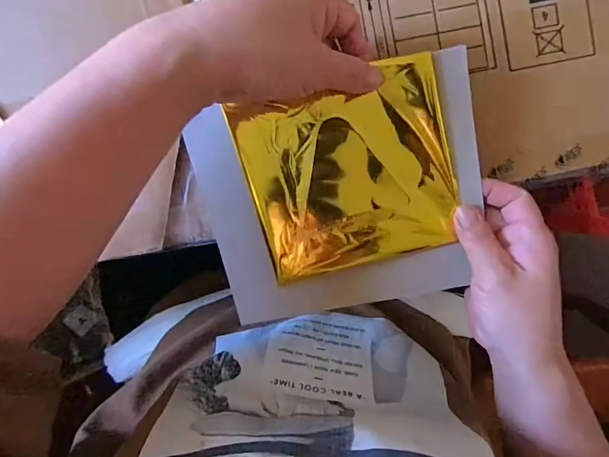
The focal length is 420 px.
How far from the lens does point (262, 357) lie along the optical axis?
0.332m

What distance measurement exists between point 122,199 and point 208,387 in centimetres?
13.4

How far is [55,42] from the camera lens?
30.8cm

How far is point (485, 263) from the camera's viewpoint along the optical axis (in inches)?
10.32

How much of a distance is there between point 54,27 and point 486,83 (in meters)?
0.307

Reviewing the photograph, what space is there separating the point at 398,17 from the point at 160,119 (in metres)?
0.186

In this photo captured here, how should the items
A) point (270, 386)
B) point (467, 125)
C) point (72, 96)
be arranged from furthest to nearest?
point (270, 386)
point (467, 125)
point (72, 96)

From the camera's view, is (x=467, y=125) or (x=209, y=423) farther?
(x=467, y=125)

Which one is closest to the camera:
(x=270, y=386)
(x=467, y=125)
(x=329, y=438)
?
(x=329, y=438)

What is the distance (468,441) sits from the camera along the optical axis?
0.842 ft

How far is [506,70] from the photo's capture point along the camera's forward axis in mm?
293

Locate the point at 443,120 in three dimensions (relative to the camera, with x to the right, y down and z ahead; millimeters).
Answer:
(93, -72, 272)

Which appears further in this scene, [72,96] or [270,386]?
[270,386]

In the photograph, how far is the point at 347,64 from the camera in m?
0.248

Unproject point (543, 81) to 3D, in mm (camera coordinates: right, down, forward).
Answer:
(175, -108, 291)

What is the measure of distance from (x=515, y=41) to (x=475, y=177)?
4.23 inches

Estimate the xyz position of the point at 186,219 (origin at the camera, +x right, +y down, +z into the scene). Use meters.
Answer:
(-0.085, -0.007, 0.312)

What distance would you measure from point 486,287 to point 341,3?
19.5 centimetres

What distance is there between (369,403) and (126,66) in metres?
0.263

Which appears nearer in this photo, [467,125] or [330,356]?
[467,125]

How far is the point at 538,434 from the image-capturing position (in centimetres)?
26.2

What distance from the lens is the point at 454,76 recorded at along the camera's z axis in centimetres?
26.3

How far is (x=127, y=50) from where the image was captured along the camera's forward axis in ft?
0.641
